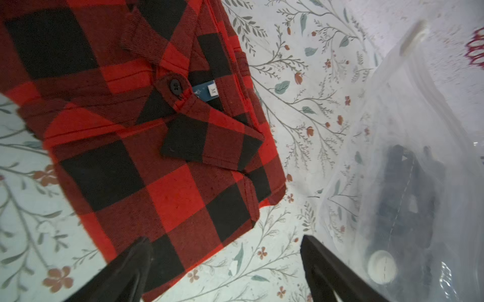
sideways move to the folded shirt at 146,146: Left 0.068m.
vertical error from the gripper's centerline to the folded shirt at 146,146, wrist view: Up 0.028m.
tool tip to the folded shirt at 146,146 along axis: 0.062m.
